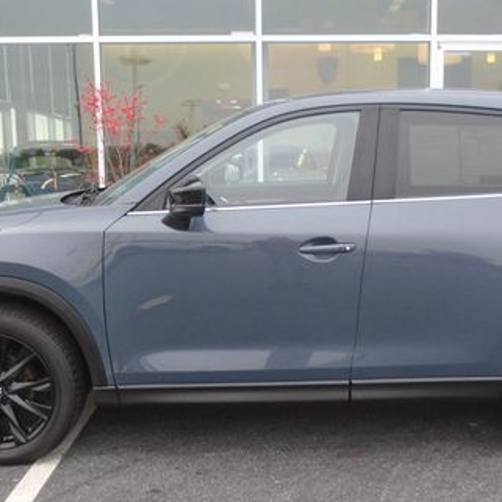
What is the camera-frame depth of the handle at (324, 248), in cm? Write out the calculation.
Edges: (299, 250), (355, 247)
True span across the view ≈ 23.8 cm
Span in the image = √((355 − 299)² + (250 − 247)²) = 56 px
Focal length ≈ 750 px
Distance = focal length × true span / span in the image = 750 × 23.8 / 56 = 318.8 cm
